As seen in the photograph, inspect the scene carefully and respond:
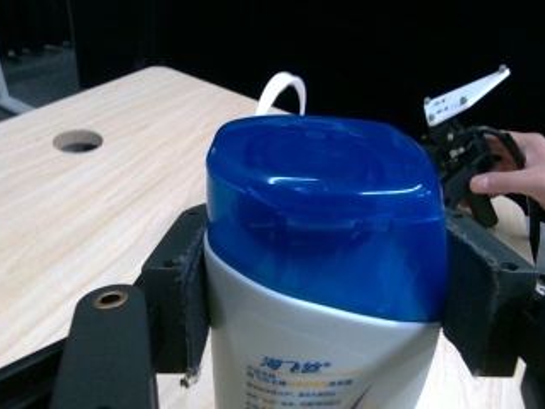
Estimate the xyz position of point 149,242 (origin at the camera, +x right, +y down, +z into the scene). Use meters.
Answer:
(-0.107, 0.033, 0.325)

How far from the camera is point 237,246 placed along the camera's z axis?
73mm

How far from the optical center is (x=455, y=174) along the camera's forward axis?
14.30 inches

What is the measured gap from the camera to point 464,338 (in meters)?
0.08

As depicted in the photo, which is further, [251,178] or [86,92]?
[86,92]

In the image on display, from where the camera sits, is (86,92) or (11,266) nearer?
(11,266)

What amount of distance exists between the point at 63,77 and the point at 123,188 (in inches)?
72.74

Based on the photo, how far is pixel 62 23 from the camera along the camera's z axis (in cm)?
205.5

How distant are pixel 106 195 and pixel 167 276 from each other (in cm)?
32.2

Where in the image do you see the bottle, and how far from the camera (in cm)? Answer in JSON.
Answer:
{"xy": [322, 339], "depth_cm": 7.3}

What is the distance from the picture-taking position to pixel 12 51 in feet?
6.29

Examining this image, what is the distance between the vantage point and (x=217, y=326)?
8.6cm

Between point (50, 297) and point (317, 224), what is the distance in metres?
0.27

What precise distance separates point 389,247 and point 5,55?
7.900 ft

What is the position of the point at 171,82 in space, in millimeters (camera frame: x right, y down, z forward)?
(-154, -186, 570)

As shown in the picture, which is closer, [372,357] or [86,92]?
[372,357]

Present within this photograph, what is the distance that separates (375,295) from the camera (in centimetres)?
7.1

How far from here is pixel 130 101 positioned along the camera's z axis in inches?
19.90
